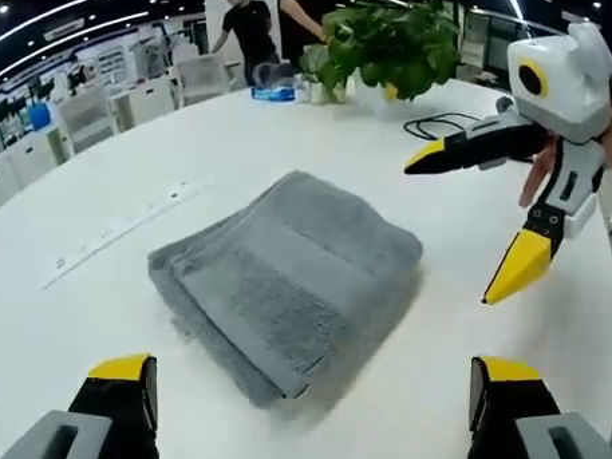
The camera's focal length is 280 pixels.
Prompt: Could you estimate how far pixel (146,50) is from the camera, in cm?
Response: Roughly 231.6 centimetres.

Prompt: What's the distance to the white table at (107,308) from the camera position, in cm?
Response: The depth is 22.9 centimetres.

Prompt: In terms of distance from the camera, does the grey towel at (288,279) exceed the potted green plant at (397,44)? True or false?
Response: false

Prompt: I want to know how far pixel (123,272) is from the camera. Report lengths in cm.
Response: Its depth is about 26.8 centimetres.

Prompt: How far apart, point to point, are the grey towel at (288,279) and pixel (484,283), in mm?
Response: 189 millimetres

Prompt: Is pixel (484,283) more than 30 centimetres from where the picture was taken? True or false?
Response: false

